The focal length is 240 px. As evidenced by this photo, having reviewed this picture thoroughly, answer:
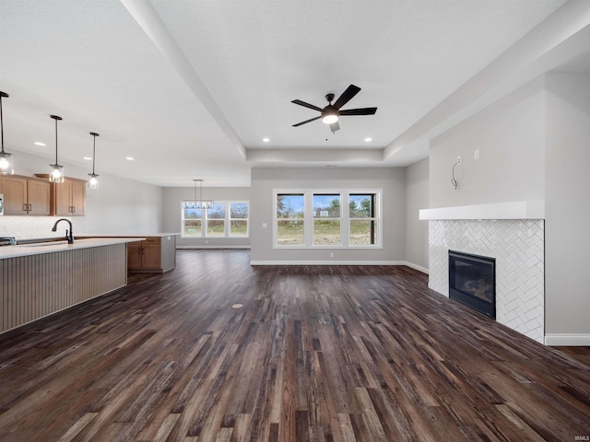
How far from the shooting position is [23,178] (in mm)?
4867

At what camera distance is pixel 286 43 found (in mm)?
2383

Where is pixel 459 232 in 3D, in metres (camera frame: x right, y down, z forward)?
(2.57, 0.18, 3.72)

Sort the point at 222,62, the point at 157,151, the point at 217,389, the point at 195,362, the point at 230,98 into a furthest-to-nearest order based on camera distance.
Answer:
1. the point at 157,151
2. the point at 230,98
3. the point at 222,62
4. the point at 195,362
5. the point at 217,389

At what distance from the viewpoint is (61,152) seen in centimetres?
520

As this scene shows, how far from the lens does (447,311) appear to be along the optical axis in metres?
3.30

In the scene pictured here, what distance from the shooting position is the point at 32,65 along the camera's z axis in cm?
224

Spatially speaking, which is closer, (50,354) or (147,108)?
(50,354)

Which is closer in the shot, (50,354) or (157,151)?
(50,354)

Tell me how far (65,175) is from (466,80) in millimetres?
8644

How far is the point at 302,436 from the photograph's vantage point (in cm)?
137

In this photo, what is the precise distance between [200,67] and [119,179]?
728cm

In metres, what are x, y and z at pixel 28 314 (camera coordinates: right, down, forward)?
(-3.23, 1.13, 2.89)

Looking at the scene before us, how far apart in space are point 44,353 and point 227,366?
1794mm

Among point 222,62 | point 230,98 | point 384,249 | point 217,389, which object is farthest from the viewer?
point 384,249

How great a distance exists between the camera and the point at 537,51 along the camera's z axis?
220cm

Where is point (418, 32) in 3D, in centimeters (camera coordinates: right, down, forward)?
(117, -177, 224)

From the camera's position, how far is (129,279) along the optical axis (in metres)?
5.18

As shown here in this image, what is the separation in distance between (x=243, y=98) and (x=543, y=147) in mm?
3589

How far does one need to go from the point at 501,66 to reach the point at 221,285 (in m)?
5.10

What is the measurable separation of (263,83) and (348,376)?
10.9 ft

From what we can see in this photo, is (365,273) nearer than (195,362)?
No

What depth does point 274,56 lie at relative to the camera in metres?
2.57
